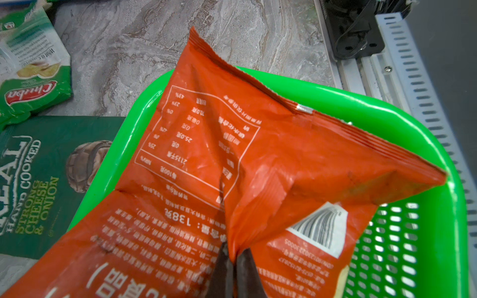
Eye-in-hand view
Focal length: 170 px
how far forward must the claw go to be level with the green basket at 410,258 1.2 cm.
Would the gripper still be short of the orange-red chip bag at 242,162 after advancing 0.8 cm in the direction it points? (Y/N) Y.
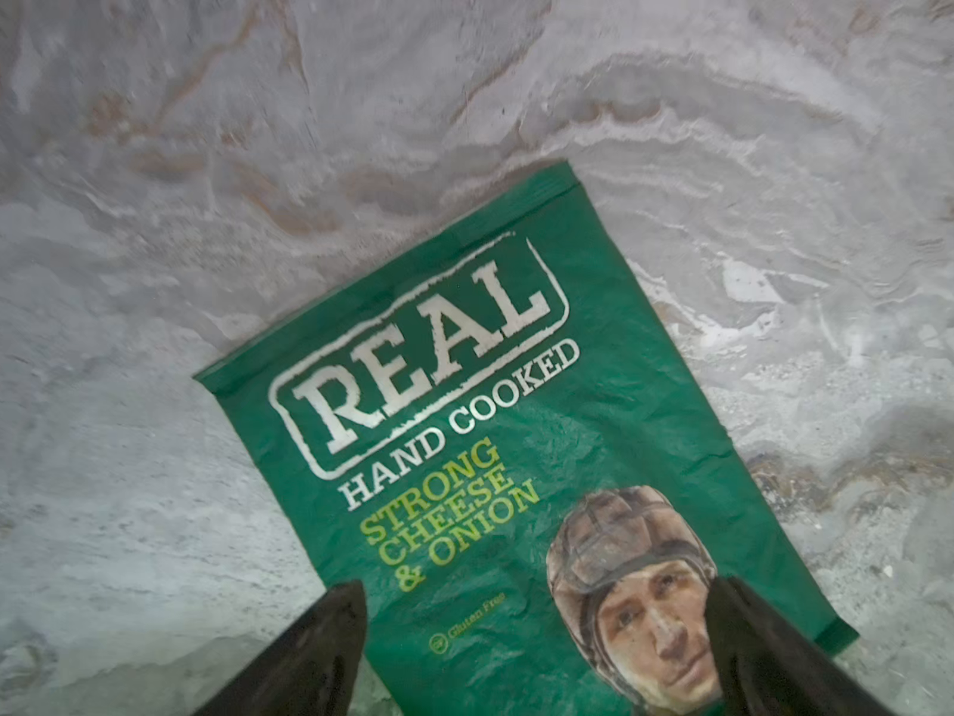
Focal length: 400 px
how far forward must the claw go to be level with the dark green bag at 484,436 8.8 cm.
